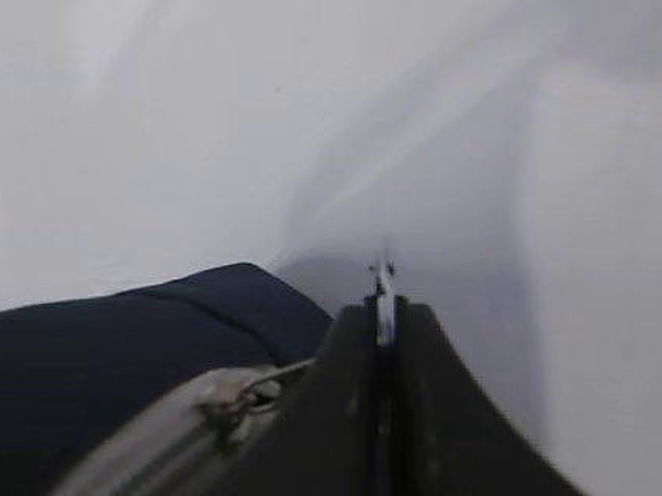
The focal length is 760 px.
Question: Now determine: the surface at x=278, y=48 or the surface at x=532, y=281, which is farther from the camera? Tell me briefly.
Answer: Farther: the surface at x=278, y=48

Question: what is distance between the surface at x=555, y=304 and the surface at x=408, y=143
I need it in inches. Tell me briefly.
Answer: Roughly 3.0 inches in a straight line.

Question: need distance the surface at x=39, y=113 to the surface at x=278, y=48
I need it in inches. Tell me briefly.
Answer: 5.0 inches

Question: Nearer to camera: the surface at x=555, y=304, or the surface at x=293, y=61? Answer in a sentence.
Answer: The surface at x=555, y=304 is the nearer one.

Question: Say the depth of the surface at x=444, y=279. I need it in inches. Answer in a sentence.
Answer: Its depth is about 10.0 inches.

